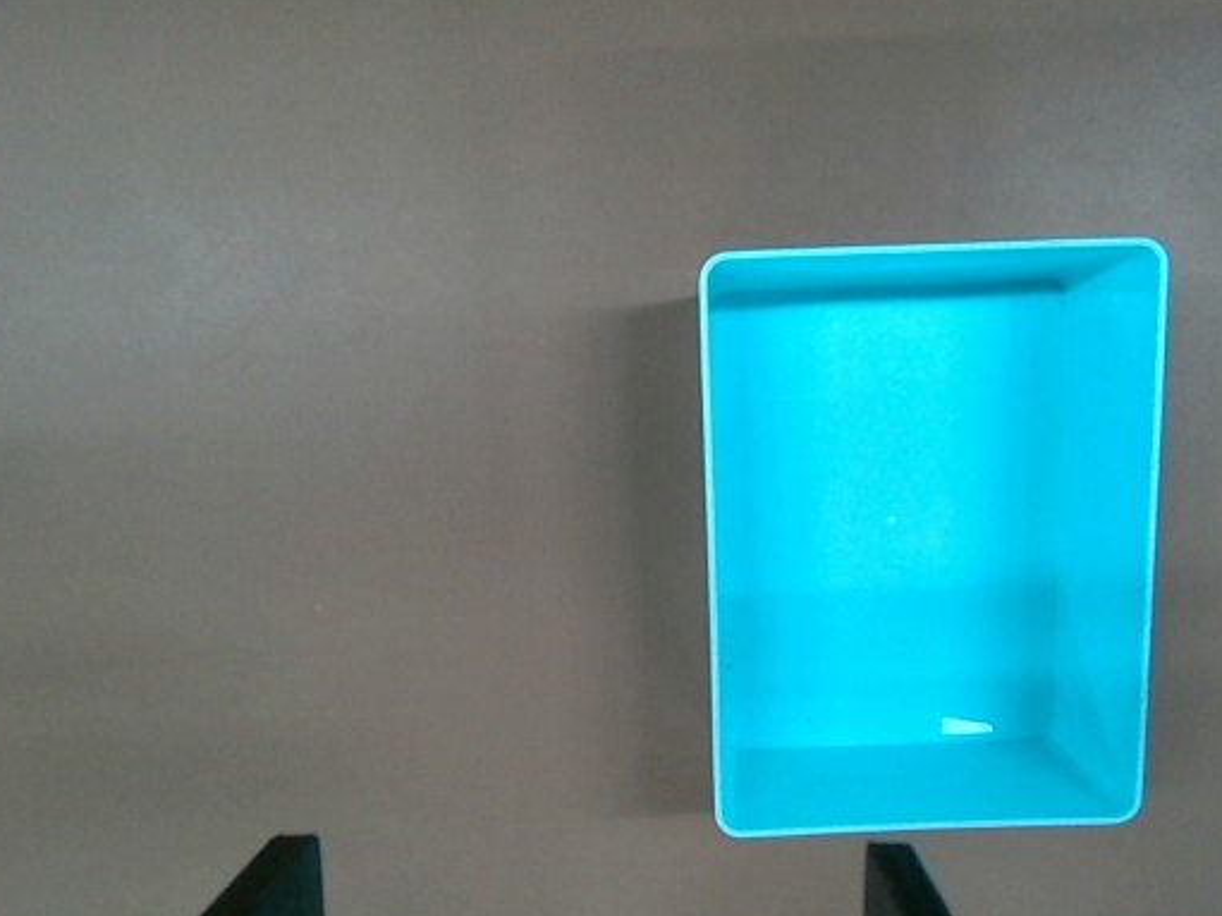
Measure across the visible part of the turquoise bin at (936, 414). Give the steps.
True size ≈ 25.2 cm
Opposite edges: (709, 544), (1154, 530)
Apparent size = √((1154 − 709)² + (544 − 530)²) = 445 px
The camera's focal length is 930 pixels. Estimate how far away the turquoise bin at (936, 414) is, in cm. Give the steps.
Depth = focal length × true size ÷ apparent size = 930 × 25.2 ÷ 445 = 52.7 cm
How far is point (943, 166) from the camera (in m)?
0.555
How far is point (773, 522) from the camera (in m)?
0.586
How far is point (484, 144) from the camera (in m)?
0.556
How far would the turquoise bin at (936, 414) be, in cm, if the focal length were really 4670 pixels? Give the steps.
Depth = focal length × true size ÷ apparent size = 4670 × 25.2 ÷ 445 = 264.5 cm
